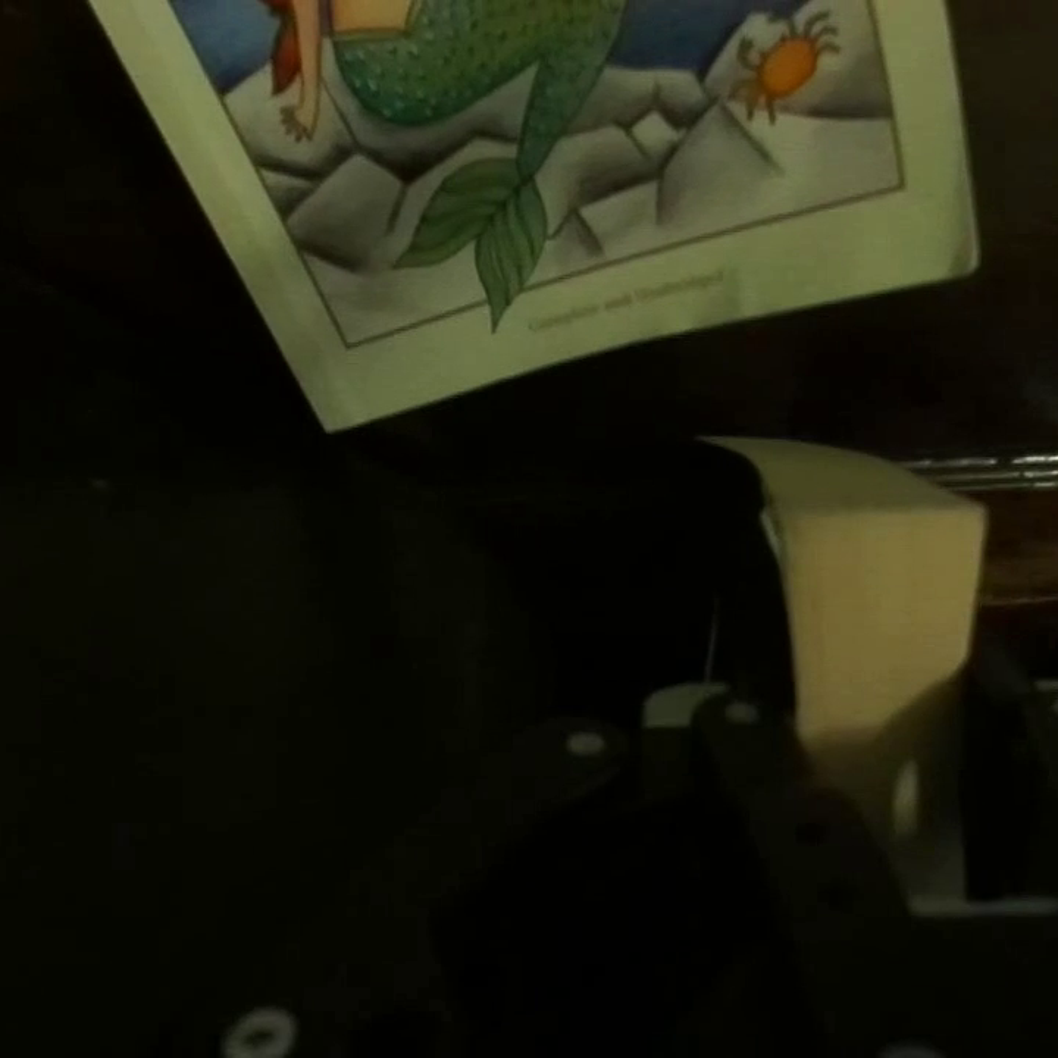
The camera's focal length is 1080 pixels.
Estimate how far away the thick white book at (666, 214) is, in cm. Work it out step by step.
Physical size ≈ 12.9 cm
Endpoints: (207, 214), (972, 214)
Size in pixels = 972 − 207 = 765 px
Depth = focal length × physical size ÷ size in pixels = 1080 × 12.9 ÷ 765 = 18.2 cm
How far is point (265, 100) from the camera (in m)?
0.179
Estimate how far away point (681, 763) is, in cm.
12.3
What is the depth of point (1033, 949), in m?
0.087
